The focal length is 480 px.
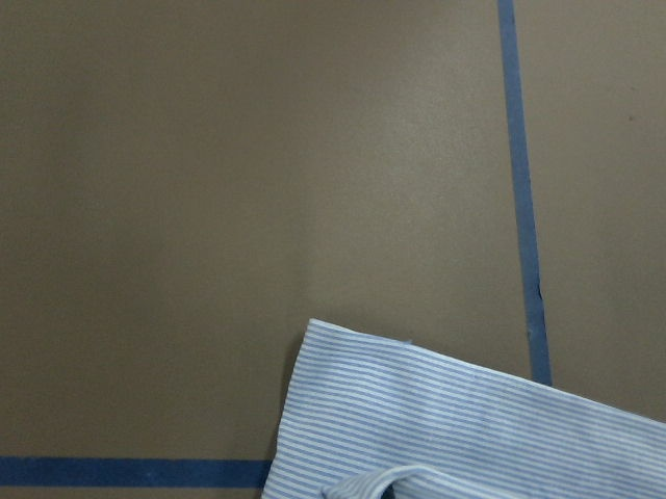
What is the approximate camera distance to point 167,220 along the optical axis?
20.4 centimetres

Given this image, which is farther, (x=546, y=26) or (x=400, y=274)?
(x=546, y=26)

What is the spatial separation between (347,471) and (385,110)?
6.45 inches

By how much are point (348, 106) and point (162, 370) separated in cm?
14.6

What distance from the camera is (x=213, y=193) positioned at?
0.21 metres

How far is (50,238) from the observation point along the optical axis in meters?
0.19

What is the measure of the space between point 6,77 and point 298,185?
0.13 metres

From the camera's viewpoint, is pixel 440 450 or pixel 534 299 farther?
pixel 534 299

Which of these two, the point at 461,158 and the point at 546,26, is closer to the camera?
the point at 461,158

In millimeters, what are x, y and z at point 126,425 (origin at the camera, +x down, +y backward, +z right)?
(65, -181, -77)

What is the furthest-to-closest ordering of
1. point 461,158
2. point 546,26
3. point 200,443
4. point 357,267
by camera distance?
point 546,26 → point 461,158 → point 357,267 → point 200,443

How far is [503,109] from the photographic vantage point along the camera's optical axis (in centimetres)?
25.2

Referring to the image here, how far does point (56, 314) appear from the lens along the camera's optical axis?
0.612ft

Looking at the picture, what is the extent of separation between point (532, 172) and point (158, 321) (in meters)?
0.19

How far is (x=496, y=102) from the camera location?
25.2 centimetres

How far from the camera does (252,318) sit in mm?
199

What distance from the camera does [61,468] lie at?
6.78 inches

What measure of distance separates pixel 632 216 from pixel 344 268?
155 millimetres

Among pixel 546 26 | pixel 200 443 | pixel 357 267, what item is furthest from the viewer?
pixel 546 26

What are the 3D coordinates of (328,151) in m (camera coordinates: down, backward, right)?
(-0.047, -0.227, -0.002)

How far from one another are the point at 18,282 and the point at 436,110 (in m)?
0.20

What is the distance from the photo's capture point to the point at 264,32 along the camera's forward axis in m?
0.24

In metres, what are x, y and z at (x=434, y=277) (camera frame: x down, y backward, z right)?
(0.011, -0.218, 0.046)
